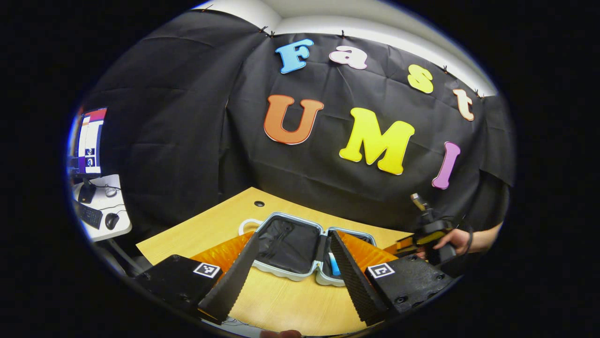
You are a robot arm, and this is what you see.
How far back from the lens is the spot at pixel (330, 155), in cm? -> About 70.1 cm from the camera.
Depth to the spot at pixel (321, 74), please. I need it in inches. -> Estimated at 25.4 in.
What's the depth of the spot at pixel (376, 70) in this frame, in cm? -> I'd estimate 56.1 cm.
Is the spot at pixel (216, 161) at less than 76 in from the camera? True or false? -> True
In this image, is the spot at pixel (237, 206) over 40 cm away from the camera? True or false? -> True
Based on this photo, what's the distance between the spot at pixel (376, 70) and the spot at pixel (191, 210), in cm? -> They're about 147.9 cm apart.
